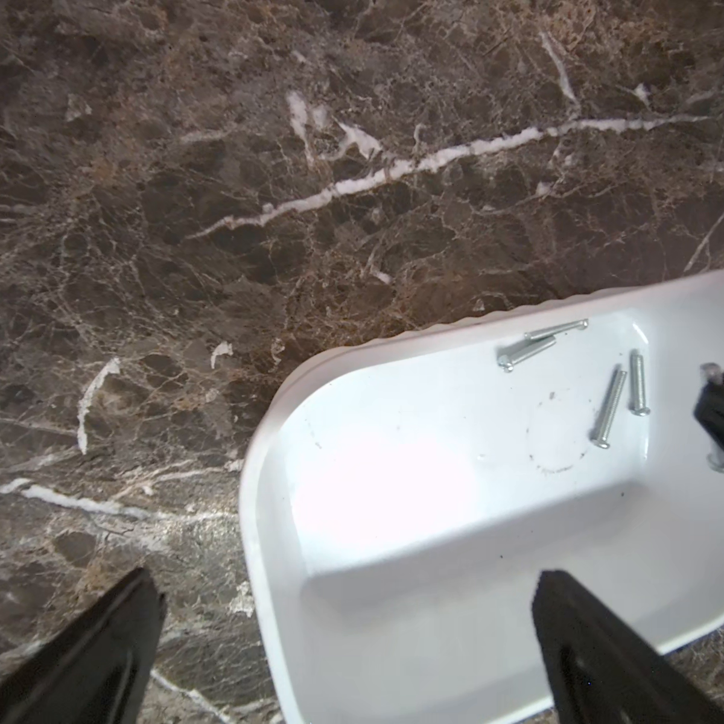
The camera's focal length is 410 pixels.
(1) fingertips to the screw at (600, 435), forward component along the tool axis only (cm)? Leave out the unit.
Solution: 12.9
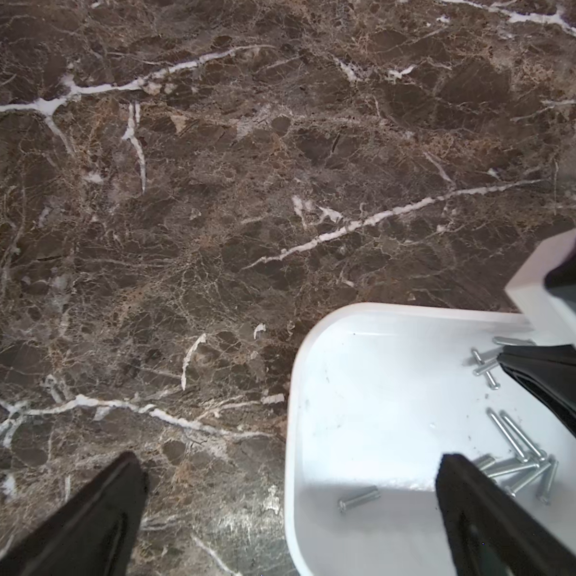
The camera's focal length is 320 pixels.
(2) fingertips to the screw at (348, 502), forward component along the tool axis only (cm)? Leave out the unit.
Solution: 8.5
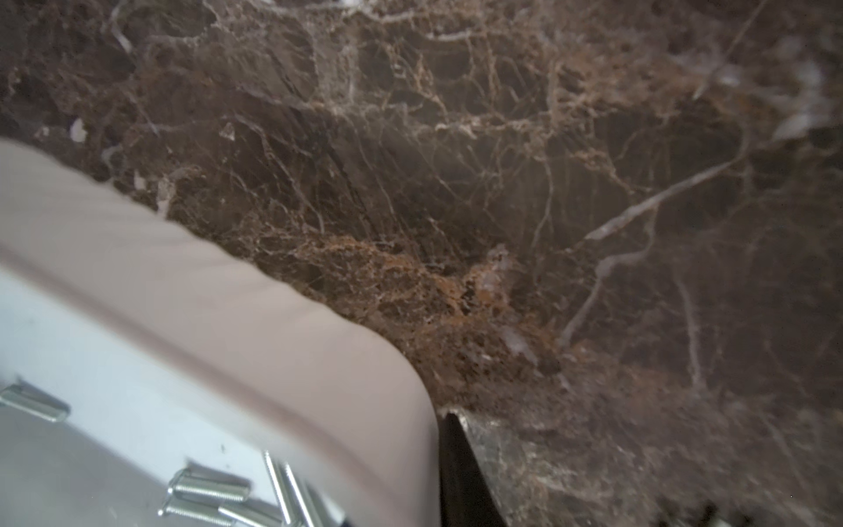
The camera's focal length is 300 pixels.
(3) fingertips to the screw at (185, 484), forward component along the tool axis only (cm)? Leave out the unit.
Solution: 1.1
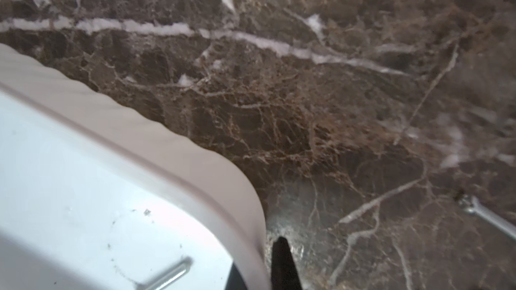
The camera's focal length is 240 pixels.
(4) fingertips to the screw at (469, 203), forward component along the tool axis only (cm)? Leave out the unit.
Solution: 2.3
